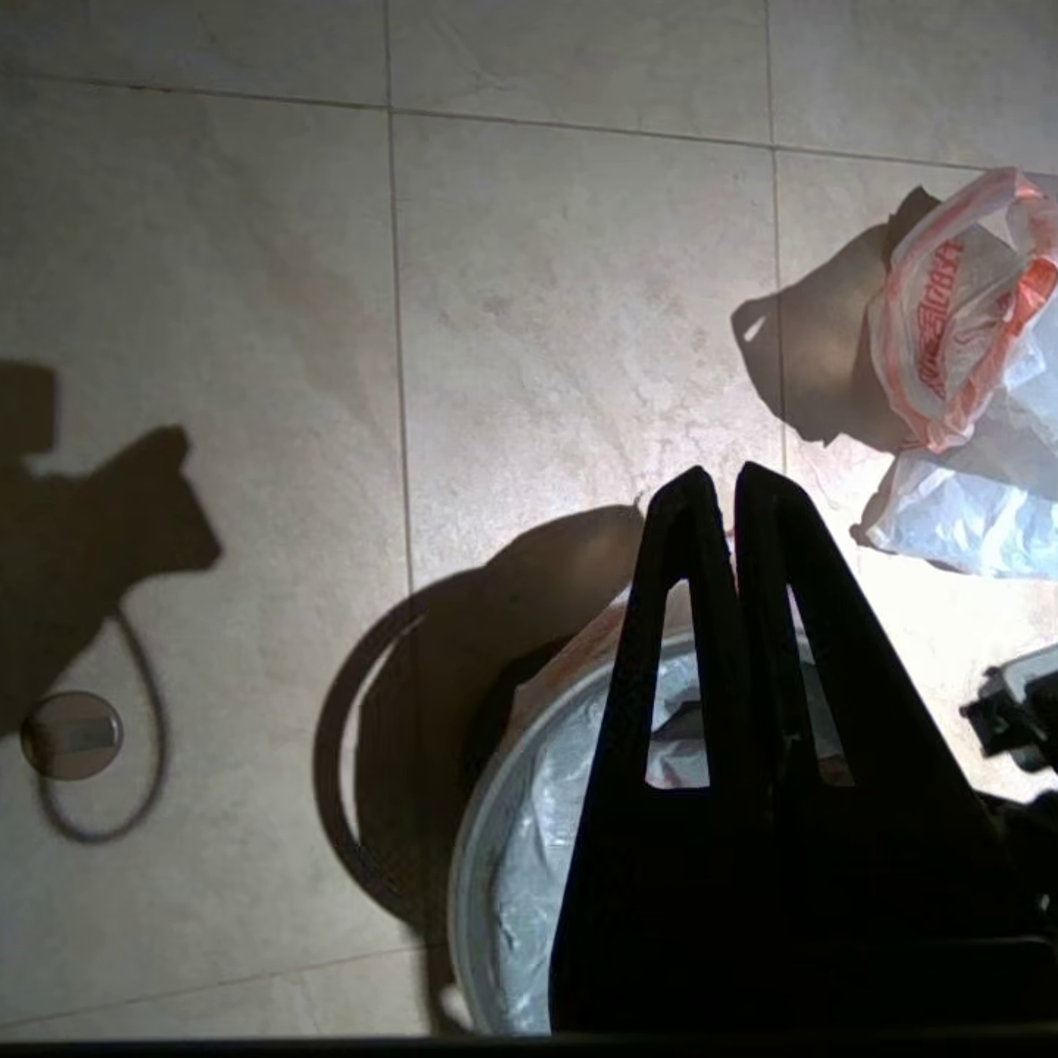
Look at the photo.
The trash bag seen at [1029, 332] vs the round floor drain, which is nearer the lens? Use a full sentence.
Comparing the trash bag seen at [1029, 332] with the round floor drain, the nearer to the camera is the trash bag.
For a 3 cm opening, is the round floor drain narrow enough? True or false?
false
